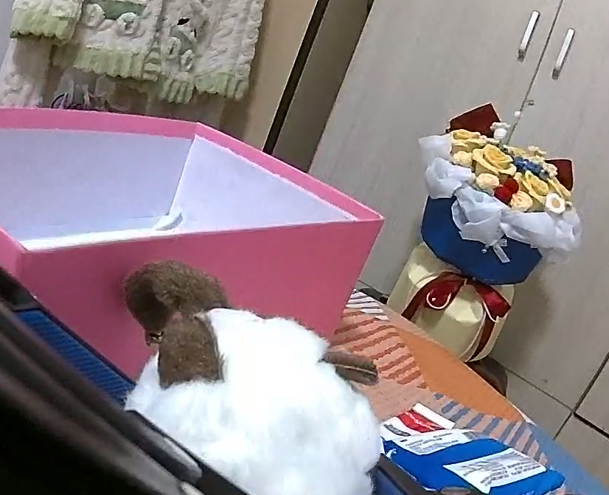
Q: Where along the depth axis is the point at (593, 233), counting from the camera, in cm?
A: About 92.1 cm
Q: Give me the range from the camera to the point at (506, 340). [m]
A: About 1.011 m
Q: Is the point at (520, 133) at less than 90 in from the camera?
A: Yes
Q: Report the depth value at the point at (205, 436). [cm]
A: About 11.4 cm
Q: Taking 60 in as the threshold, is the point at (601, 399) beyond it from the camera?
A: No
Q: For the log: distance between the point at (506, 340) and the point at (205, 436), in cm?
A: About 99.8 cm
